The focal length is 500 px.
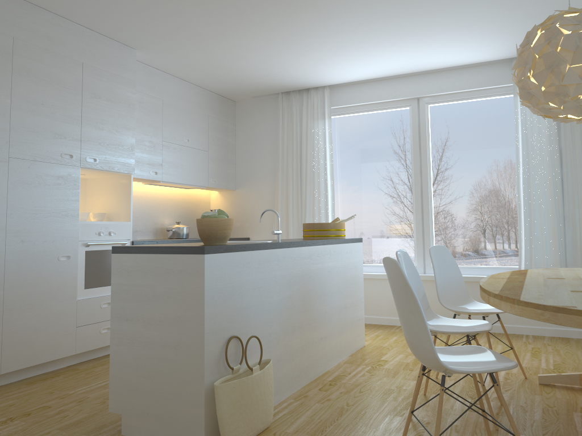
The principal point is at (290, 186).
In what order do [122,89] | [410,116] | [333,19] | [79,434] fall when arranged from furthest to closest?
1. [410,116]
2. [122,89]
3. [333,19]
4. [79,434]

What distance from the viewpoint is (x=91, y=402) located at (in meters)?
3.05

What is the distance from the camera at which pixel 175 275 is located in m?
2.47

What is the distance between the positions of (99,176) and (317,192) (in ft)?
7.86

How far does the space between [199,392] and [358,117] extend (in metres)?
4.09

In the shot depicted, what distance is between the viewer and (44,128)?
372 centimetres

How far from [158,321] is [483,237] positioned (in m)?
3.73

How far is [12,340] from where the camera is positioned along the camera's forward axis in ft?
11.2

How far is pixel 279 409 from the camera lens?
2.88 metres

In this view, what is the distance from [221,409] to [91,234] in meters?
2.30

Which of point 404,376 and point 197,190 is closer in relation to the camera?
point 404,376

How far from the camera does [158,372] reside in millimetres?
2474

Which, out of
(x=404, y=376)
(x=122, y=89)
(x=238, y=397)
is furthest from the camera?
(x=122, y=89)

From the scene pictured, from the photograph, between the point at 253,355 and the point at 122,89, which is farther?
the point at 122,89

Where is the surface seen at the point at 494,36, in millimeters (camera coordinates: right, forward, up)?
(1783, 4415, 1320)

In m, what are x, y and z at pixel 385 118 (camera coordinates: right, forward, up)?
(1.07, 5.70, 0.76)

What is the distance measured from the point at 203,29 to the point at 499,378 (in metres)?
3.47

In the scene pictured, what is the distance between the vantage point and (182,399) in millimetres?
2396

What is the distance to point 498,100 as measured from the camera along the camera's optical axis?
204 inches

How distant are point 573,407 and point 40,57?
4.18 m

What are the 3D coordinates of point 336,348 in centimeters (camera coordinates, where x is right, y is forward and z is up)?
(35, 385, -124)

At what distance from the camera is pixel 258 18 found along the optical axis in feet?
13.1

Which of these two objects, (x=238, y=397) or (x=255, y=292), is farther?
(x=255, y=292)
